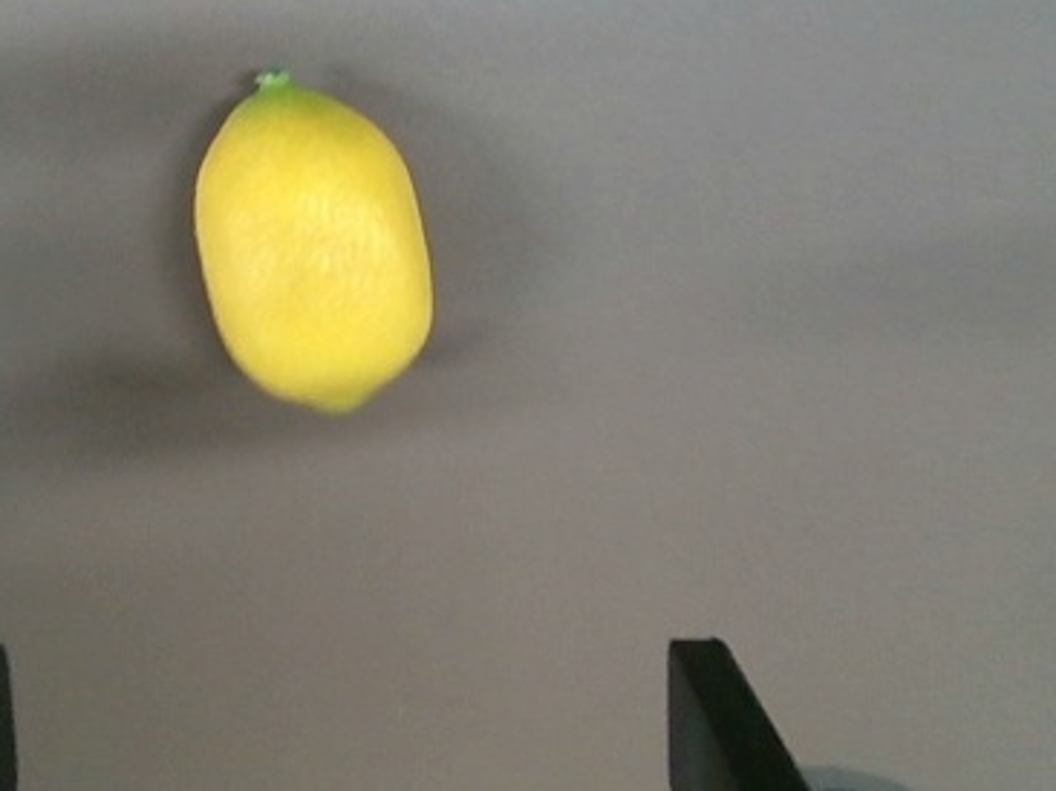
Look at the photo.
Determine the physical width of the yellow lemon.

5.8 cm

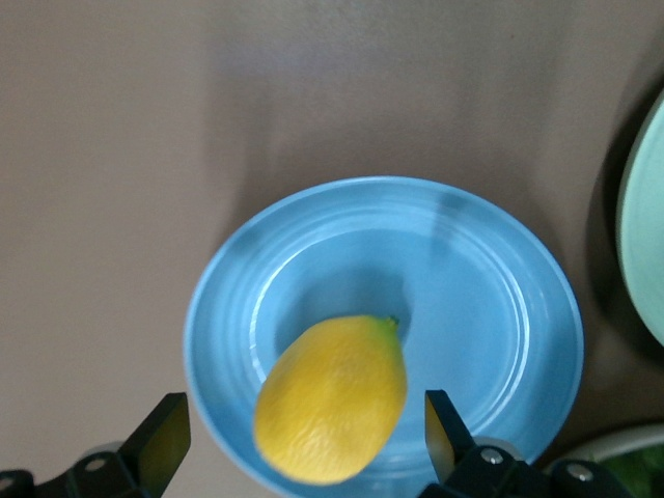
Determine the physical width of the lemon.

5.8 cm

